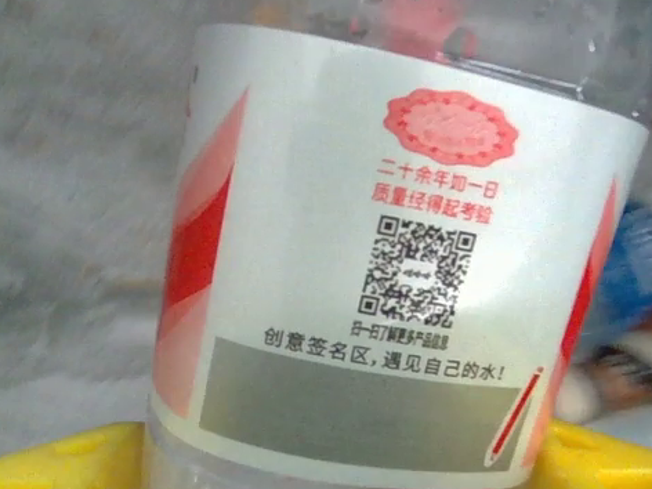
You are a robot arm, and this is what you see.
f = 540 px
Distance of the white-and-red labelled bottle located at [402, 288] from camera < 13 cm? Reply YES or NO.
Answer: YES.
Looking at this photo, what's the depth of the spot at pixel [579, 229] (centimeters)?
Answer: 6.8 cm, roughly.
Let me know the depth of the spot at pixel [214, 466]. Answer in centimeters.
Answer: 6.9 cm, roughly.
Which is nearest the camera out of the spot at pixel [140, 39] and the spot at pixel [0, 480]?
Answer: I'd say the spot at pixel [0, 480].
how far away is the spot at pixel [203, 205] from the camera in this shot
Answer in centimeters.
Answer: About 6.8 cm from the camera.
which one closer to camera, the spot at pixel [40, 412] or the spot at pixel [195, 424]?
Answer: It's the spot at pixel [195, 424].
